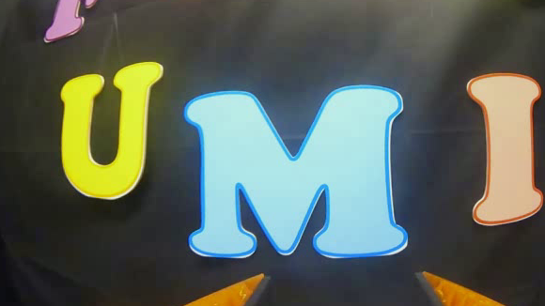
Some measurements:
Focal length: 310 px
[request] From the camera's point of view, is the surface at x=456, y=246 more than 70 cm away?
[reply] no
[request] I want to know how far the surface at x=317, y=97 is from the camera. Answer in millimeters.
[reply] approx. 460 mm
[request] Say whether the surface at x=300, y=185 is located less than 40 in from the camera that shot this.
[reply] yes
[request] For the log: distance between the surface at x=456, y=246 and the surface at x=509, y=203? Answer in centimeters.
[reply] approx. 13.1 cm
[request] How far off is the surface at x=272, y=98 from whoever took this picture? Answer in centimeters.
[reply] approx. 47.5 cm
